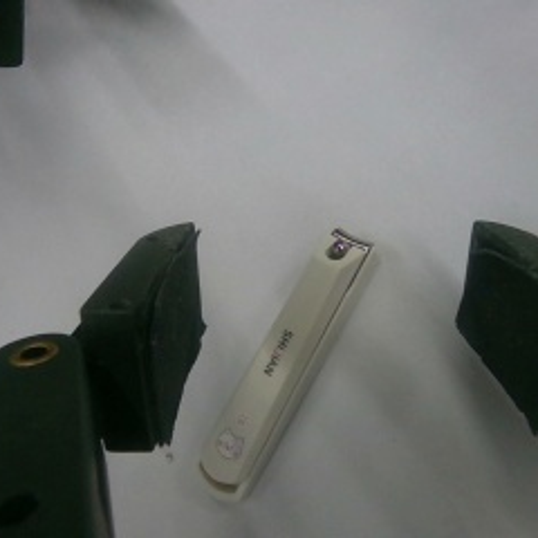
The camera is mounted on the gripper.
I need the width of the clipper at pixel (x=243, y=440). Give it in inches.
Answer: around 0.6 inches
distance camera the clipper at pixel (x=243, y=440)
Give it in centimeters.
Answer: around 11.3 centimeters
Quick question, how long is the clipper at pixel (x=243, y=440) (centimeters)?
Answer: around 7.0 centimeters
